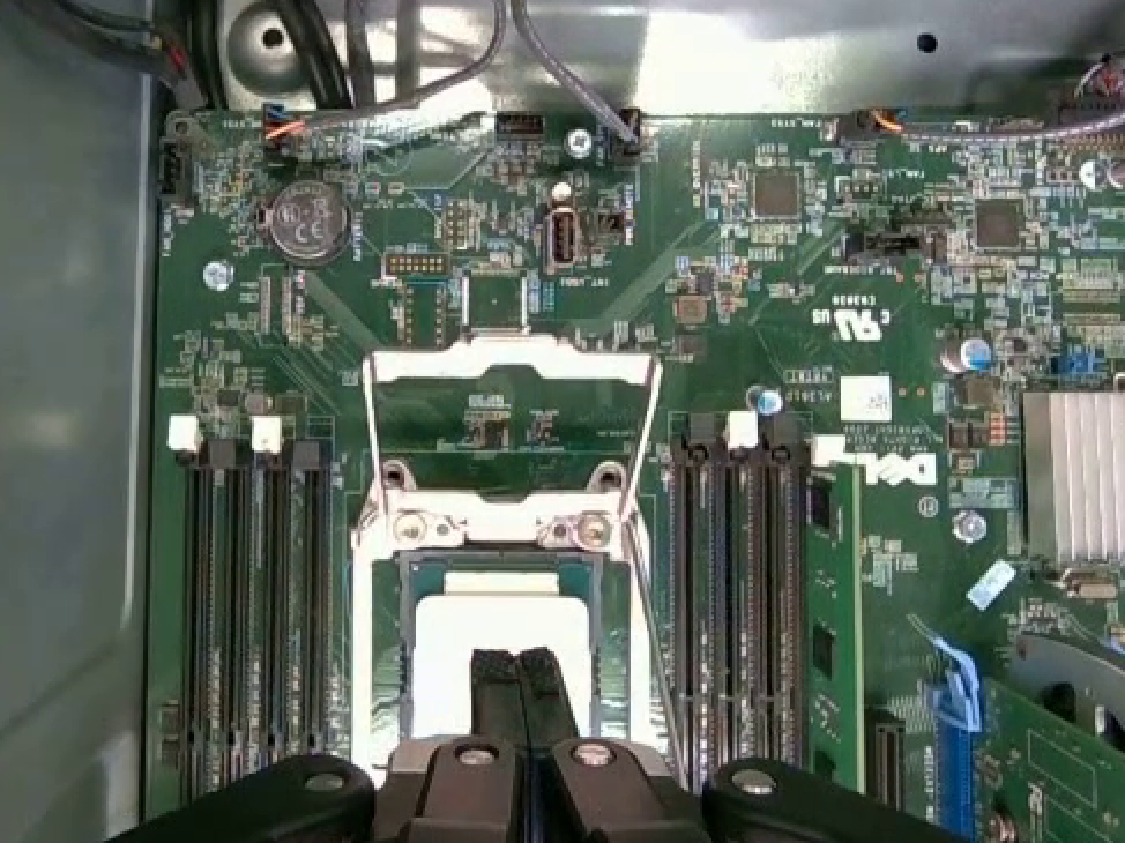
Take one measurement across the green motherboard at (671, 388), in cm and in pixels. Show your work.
Actual size ≈ 16.3 cm
Endpoints: (668, 753), (674, 115)
Size in the image = √((674 - 668)² + (753 - 115)²) = 638 px
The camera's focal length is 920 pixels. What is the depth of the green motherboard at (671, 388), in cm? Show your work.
Distance = focal length × actual size / size in the image = 920 × 16.3 / 638 = 23.5 cm
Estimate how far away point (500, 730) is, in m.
0.116
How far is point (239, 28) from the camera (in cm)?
26.0
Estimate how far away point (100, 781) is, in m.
0.215
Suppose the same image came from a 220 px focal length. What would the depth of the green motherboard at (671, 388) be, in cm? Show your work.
Distance = focal length × actual size / size in the image = 220 × 16.3 / 638 = 5.6 cm
